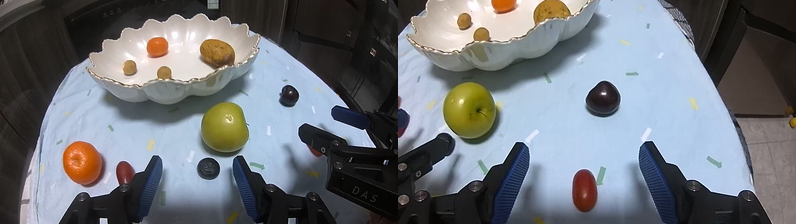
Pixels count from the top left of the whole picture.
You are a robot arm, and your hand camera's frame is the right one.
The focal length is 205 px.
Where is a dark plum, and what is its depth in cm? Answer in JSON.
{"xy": [602, 99], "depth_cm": 16.8}
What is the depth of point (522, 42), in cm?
16.8
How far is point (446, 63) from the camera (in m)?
0.17
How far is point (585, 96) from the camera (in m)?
0.19
